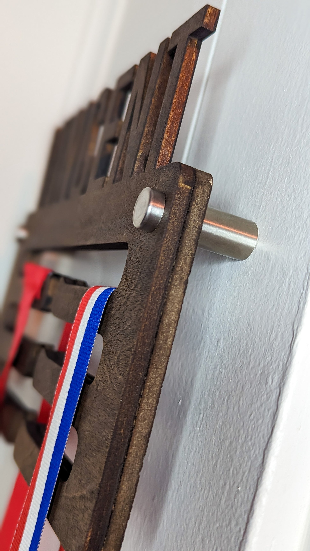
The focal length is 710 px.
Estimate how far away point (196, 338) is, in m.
0.204
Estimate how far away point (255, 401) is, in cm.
17.5
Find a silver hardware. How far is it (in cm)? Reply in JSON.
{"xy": [213, 226], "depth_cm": 18.5}
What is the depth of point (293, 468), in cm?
17.0
